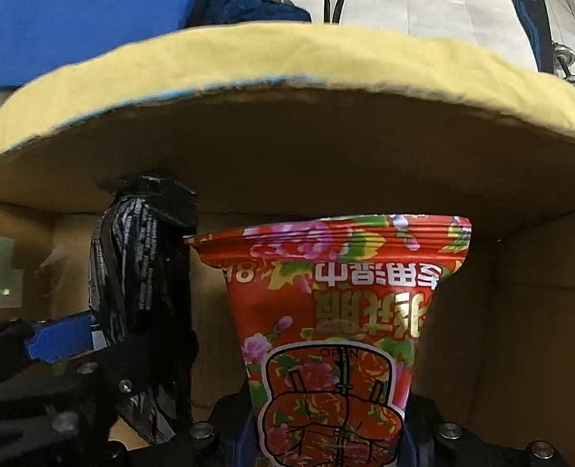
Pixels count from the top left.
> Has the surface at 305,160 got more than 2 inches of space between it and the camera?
Yes
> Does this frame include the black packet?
Yes
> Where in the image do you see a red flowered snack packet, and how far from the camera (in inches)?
332,346, 3 inches
